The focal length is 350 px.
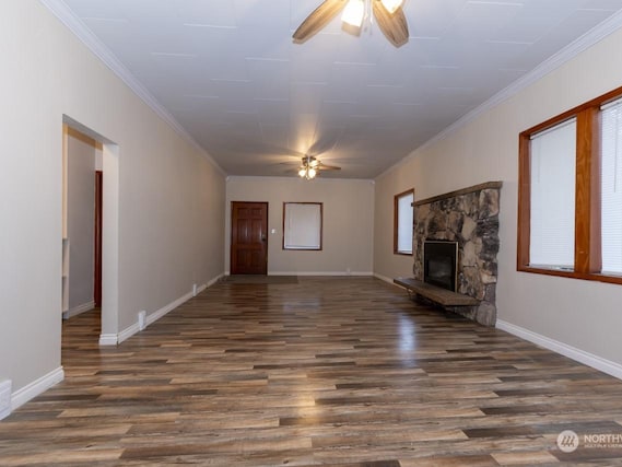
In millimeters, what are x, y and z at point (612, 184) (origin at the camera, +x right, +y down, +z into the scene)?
(2339, -381, 2685)

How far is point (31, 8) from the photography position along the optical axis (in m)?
2.15

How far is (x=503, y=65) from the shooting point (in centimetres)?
319

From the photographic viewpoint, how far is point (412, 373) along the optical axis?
2640mm

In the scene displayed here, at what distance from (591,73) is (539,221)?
4.40ft

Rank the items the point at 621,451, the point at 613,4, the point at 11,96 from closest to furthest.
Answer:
the point at 621,451, the point at 11,96, the point at 613,4

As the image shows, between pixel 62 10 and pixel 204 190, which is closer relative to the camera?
pixel 62 10

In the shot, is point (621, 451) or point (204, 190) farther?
point (204, 190)

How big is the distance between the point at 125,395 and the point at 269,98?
10.3 feet

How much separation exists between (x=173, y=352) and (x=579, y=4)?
406 centimetres

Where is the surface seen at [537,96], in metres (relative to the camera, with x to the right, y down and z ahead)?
(2.19, -1.32, 3.36)

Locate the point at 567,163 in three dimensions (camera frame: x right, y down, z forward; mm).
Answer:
(2294, -624, 3098)

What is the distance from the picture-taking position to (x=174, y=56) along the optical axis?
10.1 ft

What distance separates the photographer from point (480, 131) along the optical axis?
432cm

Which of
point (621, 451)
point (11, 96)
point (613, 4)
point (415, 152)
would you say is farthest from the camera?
point (415, 152)

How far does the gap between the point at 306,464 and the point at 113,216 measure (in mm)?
2775

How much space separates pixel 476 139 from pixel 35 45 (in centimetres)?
441

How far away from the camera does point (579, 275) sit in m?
2.87

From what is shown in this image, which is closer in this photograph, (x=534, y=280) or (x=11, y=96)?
(x=11, y=96)

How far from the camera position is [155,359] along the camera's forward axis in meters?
2.93

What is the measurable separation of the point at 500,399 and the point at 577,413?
0.40 m

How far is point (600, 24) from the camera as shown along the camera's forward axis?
2.57m

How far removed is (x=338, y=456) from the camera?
64.4 inches
